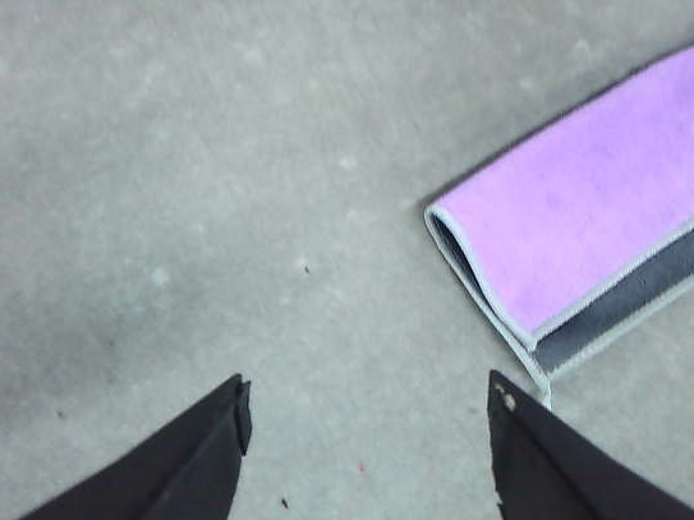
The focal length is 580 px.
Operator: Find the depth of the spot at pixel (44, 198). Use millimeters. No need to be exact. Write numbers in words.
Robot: Three hundred thirty-six millimetres
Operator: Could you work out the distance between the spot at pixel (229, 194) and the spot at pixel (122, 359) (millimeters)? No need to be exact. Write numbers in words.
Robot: One hundred nine millimetres
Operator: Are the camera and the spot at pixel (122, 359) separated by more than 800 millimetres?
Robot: No
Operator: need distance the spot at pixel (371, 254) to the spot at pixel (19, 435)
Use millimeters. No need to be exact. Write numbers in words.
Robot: Two hundred nine millimetres
